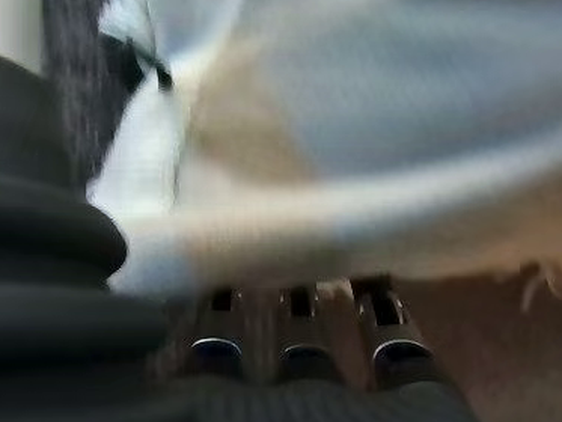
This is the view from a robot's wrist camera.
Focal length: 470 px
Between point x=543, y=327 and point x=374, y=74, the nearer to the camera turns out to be point x=374, y=74.
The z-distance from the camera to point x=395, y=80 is 100 millimetres.
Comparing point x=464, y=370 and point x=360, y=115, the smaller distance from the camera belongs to point x=360, y=115.
